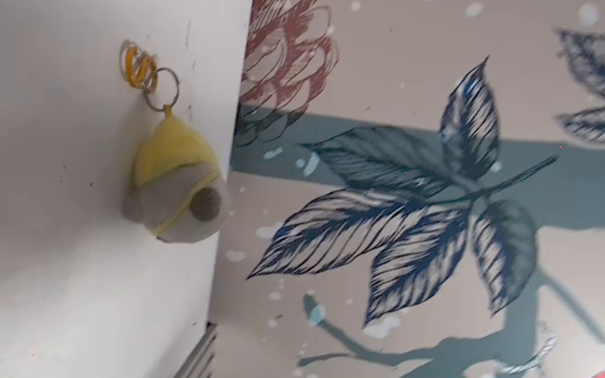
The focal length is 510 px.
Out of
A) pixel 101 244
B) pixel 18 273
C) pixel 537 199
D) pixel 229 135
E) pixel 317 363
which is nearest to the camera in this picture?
pixel 18 273

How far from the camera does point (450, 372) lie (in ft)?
2.369

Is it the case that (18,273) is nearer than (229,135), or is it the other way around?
(18,273)

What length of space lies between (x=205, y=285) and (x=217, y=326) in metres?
0.148

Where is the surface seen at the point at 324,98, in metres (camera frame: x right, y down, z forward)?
(0.019, -0.108, 0.698)

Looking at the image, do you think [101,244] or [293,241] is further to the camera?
[293,241]

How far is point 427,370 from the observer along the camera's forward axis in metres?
0.724

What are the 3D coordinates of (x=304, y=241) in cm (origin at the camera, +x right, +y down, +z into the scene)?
(-0.4, 6.7, 72.1)

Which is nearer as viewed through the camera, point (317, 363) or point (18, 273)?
point (18, 273)

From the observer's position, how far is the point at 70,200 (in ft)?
0.845

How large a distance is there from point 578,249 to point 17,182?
2.118 feet

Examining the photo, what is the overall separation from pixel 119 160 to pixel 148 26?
0.087 metres

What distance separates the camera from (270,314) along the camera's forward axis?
738 mm

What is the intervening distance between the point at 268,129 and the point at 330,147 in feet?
0.273

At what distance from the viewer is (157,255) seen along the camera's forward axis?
422 mm

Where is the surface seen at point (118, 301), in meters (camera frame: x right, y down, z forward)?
(-0.133, 0.077, 0.351)

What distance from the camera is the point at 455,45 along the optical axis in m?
0.678

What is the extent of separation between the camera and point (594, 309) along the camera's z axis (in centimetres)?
69.7

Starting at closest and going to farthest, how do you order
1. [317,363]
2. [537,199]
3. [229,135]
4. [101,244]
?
[101,244], [229,135], [537,199], [317,363]

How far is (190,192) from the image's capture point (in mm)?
323

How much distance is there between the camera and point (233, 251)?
0.732 meters

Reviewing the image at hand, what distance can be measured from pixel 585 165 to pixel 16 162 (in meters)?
0.636

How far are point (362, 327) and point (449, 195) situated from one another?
0.635 feet
